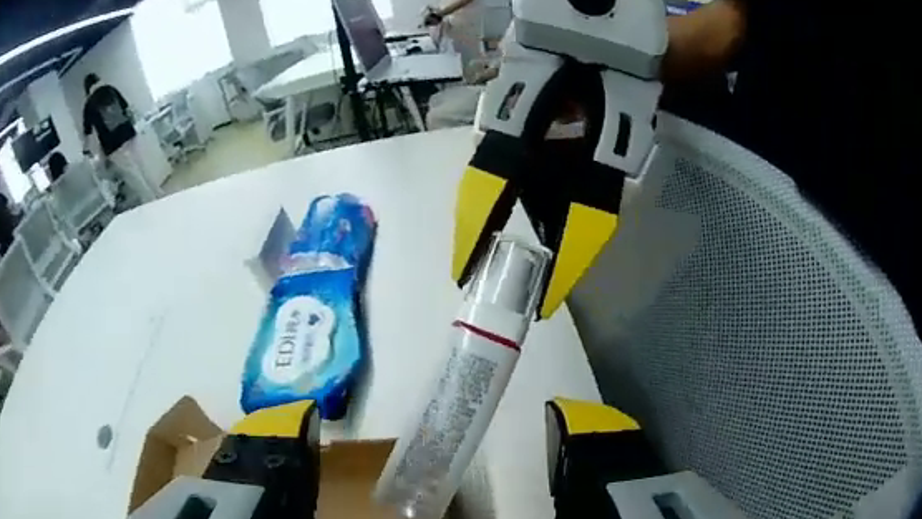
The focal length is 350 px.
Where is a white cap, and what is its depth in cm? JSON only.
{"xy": [503, 279], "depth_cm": 12.8}
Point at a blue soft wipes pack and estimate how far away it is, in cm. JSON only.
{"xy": [307, 312], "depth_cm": 35.1}
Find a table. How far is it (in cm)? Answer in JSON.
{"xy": [174, 271], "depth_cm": 49.8}
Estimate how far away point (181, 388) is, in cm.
31.6
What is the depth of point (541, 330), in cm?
33.5
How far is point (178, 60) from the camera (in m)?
3.58
